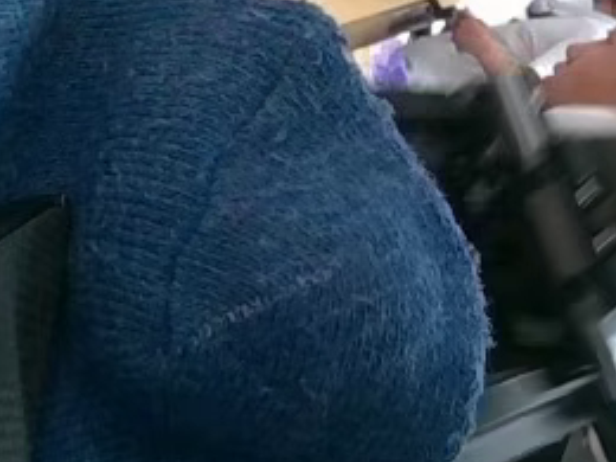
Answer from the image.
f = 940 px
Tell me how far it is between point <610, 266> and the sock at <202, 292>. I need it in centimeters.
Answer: 9.7 centimeters
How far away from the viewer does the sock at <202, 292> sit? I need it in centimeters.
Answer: 9.5 centimeters
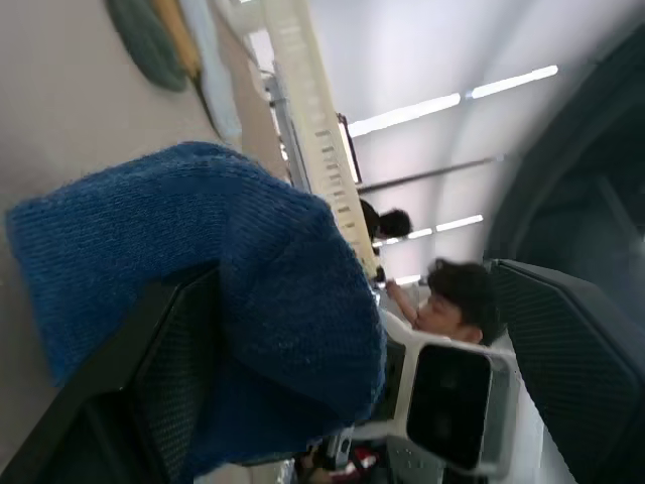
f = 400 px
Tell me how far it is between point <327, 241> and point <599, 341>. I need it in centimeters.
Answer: 5.1 centimeters
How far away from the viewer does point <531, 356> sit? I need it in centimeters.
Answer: 8.4 centimeters
